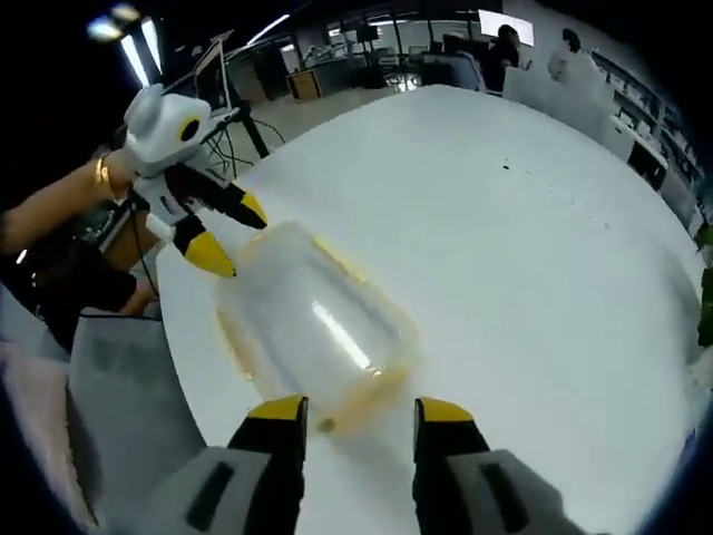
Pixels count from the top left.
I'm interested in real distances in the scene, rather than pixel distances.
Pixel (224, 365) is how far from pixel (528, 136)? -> approximately 28.9 in
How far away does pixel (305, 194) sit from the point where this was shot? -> approximately 14.1 in
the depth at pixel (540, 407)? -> approximately 5.5 in
